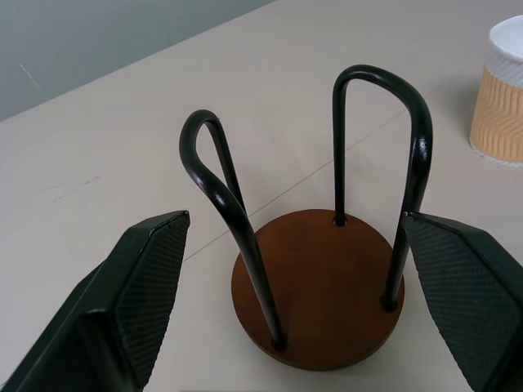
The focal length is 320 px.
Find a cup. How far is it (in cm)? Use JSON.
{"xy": [496, 132], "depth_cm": 23.7}
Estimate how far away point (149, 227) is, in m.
0.079
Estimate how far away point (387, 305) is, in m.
0.176
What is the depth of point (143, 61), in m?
0.553
